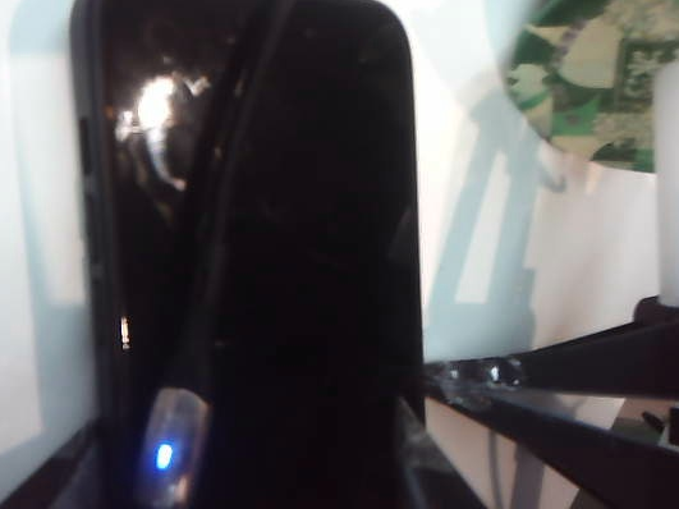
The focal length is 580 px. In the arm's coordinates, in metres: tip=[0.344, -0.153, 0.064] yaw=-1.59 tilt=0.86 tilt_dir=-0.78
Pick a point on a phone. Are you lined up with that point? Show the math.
Phone: pixel (310, 216)
Spot straight below the gripper: (216, 419)
Gap right in the image: about 0.018 m
Gap up in the image: about 0.037 m
Image right, in the arm's axes = (cos(yaw), sin(yaw)) = (cos(-1.59), sin(-1.59)) = (-0.019, -1.000)
Image up, in the arm's axes = (-sin(yaw), cos(yaw)) = (1.000, -0.019)
Move = gap right * image right + gap up * image up = 0.018 * (-0.019, -1.000) + 0.037 * (1.000, -0.019) = (0.037, -0.019) m
New position = tip + move = (0.344, -0.153) + (0.037, -0.019) = (0.381, -0.172) m
Distance to move = sqrt(0.037^2 + (-0.019)^2) = 0.042 m
Lined up (within 0.02 m)? 0.042 >= 0.02, so no
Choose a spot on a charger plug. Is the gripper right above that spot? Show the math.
Charger plug: pixel (171, 458)
Spot straight below the gripper: (216, 419)
Gap right in the image: about -0.010 m
Gap up in the image: about -0.003 m
Image right, in the arm's axes = (cos(yaw), sin(yaw)) = (cos(-1.59), sin(-1.59)) = (-0.019, -1.000)
Image up, in the arm's axes = (-sin(yaw), cos(yaw)) = (1.000, -0.019)
Move = gap right * image right + gap up * image up = -0.010 * (-0.019, -1.000) + (-0.003) * (1.000, -0.019) = (-0.003, 0.010) m
New position = tip + move = (0.344, -0.153) + (-0.003, 0.010) = (0.341, -0.143) m
Distance to move = sqrt((-0.003)^2 + 0.010^2) = 0.010 m
Lined up (within 0.02 m)? 0.010 < 0.02, so yes
